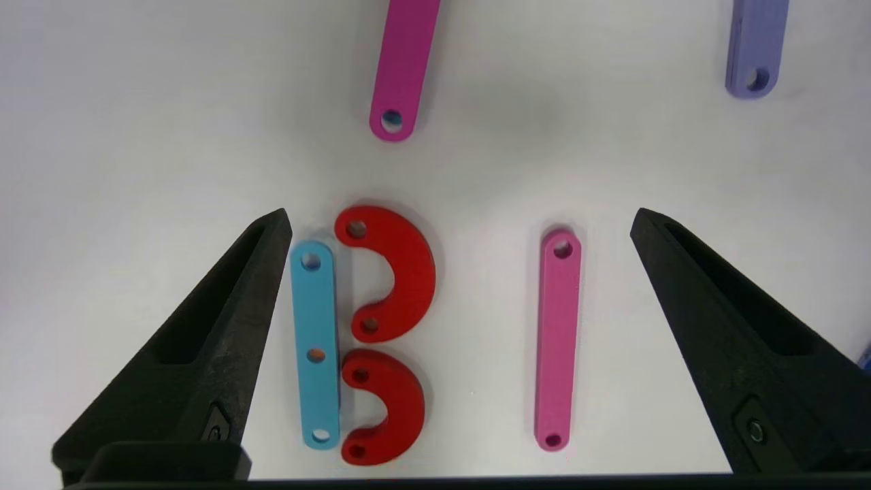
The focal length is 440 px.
The real-world width of the pink strip is close to 1.9 cm.
